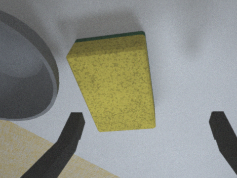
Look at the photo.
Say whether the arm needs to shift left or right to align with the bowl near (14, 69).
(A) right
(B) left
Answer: (B)
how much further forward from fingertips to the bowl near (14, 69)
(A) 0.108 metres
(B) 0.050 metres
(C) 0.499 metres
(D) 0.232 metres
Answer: (B)
